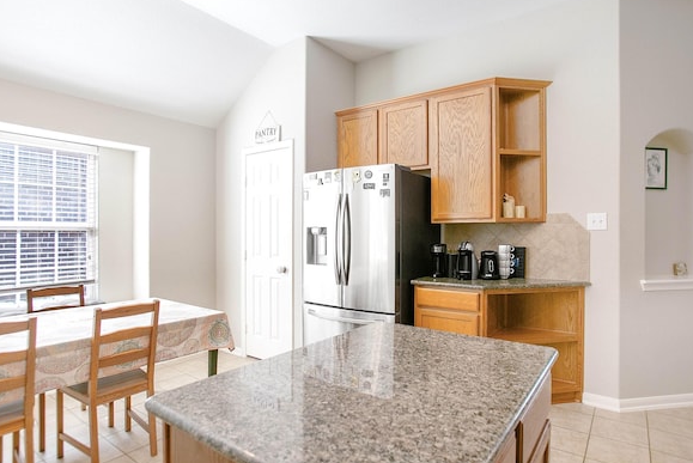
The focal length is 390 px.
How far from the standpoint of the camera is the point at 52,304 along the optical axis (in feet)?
11.8

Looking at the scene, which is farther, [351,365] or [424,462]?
[351,365]

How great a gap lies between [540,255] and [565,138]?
92cm

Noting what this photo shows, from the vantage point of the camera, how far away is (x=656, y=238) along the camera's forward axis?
298 cm

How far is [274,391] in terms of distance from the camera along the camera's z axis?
935 mm

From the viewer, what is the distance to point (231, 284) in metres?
4.31

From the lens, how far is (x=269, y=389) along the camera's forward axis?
3.12 ft

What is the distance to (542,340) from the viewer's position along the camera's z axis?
281cm

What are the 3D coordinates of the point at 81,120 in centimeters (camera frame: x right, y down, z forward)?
(-235, -99, 350)

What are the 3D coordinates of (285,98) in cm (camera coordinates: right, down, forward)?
(-58, -127, 373)

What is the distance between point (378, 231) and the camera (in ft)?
9.61

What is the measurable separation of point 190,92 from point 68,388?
2865 mm

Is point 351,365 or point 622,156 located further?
point 622,156

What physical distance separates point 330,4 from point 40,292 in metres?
3.02

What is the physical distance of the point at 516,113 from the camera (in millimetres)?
3142

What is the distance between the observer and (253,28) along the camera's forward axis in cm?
351

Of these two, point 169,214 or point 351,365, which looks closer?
point 351,365

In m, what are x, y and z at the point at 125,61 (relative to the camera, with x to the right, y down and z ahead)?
(-1.89, -1.45, 3.35)

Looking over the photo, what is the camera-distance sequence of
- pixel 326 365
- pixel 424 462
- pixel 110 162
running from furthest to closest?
pixel 110 162, pixel 326 365, pixel 424 462

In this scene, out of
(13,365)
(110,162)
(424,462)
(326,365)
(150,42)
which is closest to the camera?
(424,462)

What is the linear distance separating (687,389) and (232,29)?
15.4 feet

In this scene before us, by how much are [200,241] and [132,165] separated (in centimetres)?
104

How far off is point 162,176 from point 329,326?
2.35 metres
